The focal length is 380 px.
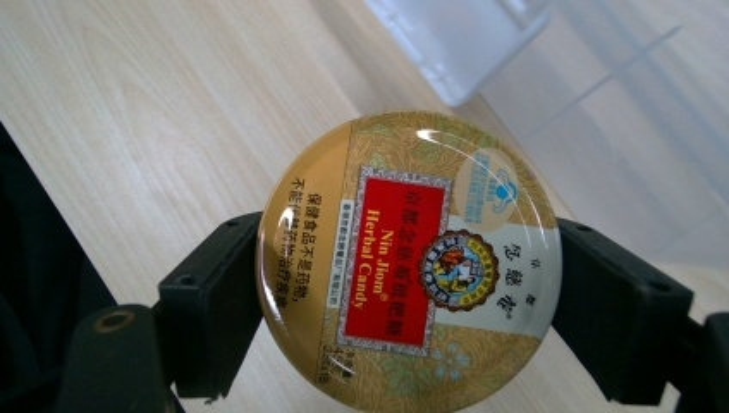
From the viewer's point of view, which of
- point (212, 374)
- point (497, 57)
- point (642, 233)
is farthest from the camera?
point (642, 233)

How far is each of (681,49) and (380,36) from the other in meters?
0.171

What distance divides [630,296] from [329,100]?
0.179m

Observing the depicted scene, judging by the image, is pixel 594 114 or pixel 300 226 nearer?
pixel 300 226

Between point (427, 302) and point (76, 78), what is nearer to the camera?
point (427, 302)

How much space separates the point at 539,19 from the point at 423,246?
9.7 centimetres

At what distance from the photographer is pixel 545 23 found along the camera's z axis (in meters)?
0.124

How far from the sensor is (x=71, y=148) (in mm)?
211

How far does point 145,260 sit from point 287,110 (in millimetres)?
114

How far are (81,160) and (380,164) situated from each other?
0.215m

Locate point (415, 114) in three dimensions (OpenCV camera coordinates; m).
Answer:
(0.010, -0.018, 0.073)

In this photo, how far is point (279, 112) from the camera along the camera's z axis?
0.211 metres

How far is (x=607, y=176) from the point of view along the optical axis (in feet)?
0.672

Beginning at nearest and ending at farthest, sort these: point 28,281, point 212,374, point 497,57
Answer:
point 212,374, point 497,57, point 28,281

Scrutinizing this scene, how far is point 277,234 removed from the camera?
0.238 ft

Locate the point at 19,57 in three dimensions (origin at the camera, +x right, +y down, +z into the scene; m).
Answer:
(-0.201, -0.087, 0.218)

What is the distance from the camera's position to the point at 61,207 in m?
0.208

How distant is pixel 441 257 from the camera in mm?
72

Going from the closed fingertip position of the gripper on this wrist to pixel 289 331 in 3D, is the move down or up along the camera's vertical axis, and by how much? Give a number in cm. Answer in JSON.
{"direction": "down", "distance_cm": 1.8}

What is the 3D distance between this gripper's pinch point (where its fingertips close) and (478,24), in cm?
8.7

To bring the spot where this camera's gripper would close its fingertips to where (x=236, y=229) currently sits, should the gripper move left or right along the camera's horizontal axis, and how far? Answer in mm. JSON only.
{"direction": "left", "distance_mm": 37}

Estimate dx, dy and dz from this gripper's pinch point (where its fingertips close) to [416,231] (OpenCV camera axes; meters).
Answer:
(0.001, -0.002, -0.040)

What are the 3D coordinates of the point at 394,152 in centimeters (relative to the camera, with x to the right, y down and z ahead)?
(0.6, -1.0, 7.3)

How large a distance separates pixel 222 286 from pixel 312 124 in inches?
6.14

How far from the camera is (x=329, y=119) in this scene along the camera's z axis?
21.0 centimetres

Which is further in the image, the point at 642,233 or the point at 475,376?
the point at 642,233

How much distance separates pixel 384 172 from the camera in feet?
0.238
